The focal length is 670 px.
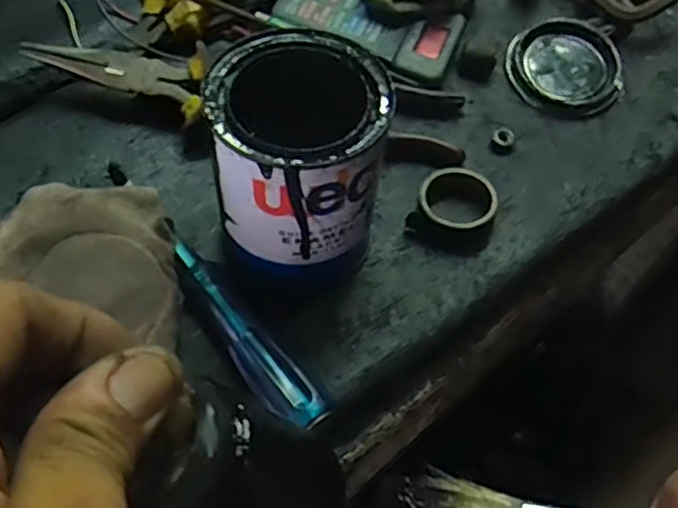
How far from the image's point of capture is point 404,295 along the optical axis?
1.177 feet

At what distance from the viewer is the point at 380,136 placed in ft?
0.937

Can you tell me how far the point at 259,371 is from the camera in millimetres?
306

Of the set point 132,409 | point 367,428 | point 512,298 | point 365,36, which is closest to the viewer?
point 132,409

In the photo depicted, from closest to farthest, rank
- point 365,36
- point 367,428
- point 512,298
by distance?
point 367,428 < point 512,298 < point 365,36

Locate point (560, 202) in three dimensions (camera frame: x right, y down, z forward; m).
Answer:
(0.132, -0.031, 0.400)

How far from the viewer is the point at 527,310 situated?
396mm

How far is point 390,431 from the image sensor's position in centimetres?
35.6

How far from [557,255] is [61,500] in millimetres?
326

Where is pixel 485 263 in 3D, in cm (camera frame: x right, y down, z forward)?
(8.1, 0.6, 37.3)

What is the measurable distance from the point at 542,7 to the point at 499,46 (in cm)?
6.8

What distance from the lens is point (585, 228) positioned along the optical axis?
40.0 cm

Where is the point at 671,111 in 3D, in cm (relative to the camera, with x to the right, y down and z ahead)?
(22.1, -9.5, 44.8)

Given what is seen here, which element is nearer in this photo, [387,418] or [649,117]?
[387,418]

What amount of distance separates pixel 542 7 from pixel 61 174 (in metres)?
0.361

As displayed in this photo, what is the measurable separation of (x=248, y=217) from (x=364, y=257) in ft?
0.278

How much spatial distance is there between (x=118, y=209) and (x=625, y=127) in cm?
32.0

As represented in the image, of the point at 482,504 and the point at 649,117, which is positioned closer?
the point at 482,504

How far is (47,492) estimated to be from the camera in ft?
0.420

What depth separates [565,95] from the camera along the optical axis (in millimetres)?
445

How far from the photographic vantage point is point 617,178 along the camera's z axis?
411 millimetres

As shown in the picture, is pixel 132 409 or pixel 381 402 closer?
pixel 132 409

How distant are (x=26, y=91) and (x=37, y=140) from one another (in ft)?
0.132
